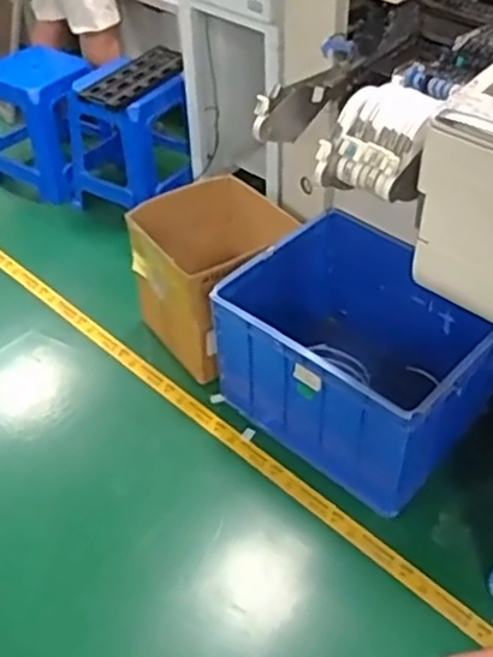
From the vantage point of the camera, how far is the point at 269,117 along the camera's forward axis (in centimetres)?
153.6

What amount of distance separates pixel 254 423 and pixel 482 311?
2.655ft

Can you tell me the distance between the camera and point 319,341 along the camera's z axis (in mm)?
2202

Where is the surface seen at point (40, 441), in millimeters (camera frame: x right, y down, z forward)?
(-558, 305, 2067)

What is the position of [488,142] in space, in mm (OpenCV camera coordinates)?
(403, -311, 1195)

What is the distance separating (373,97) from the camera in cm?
139.2

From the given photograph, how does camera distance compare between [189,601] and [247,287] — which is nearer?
[189,601]

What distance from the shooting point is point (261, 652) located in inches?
63.59

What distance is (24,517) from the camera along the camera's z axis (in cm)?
188.9

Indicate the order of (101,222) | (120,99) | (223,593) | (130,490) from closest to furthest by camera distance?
(223,593), (130,490), (120,99), (101,222)

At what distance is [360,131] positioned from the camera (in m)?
1.379

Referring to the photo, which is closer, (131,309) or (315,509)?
(315,509)

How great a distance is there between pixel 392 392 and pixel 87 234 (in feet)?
4.138

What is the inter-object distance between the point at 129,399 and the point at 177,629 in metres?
0.670

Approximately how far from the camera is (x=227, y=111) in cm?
265.0

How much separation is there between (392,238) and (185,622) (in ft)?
3.496

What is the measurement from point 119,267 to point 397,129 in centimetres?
142.4

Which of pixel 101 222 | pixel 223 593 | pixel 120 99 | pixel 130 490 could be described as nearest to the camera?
pixel 223 593

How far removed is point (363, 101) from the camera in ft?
4.552

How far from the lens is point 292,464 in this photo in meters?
1.954

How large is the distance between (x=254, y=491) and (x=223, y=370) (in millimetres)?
344

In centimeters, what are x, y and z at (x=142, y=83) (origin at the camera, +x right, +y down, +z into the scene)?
(-34.6, -82.6, 247.4)

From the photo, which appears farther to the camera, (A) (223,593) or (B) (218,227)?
(B) (218,227)
